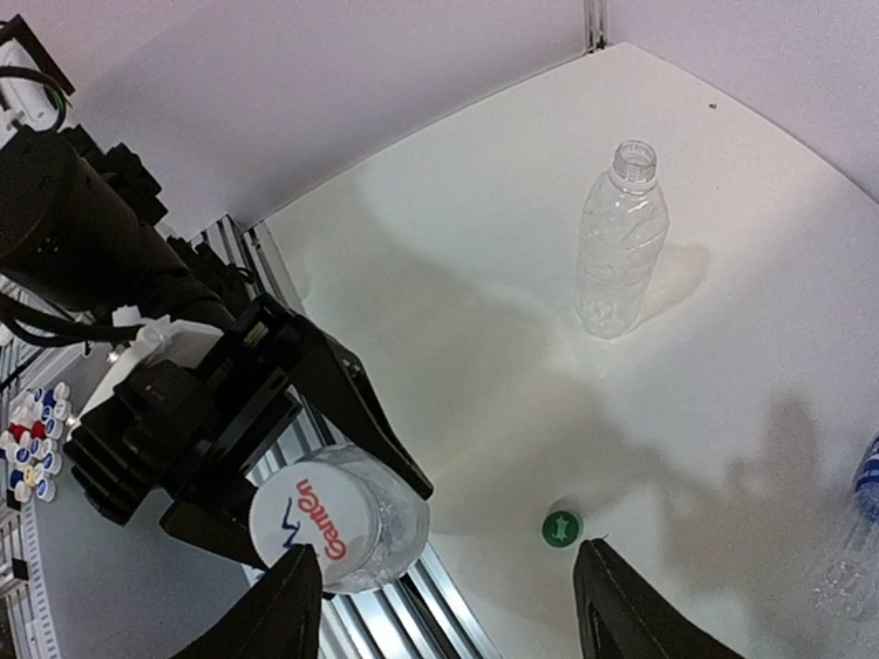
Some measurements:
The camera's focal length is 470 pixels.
Operator: To bring the camera into contact with one of the white cap located at column 312, row 504 or the green cap located at column 563, row 525, which needs less travel?
Robot: The white cap
Operator: Placing cropped thumbnails of the bottle located at column 624, row 227 and the white cap located at column 312, row 504 side by side in their original left-to-right order, which would be at the left end, the white cap located at column 312, row 504 or the bottle located at column 624, row 227?
Robot: The white cap
Operator: Reading the objects left to right like words in a sentence, does the green cap located at column 563, row 525 come before or after the white cap located at column 312, row 504?
Robot: After
Operator: Imagine walking toward the camera from a point far beyond both objects along its line of sight. Which would you reach second, the bottle located at column 624, row 227 or the white cap located at column 312, row 504?
Robot: The white cap
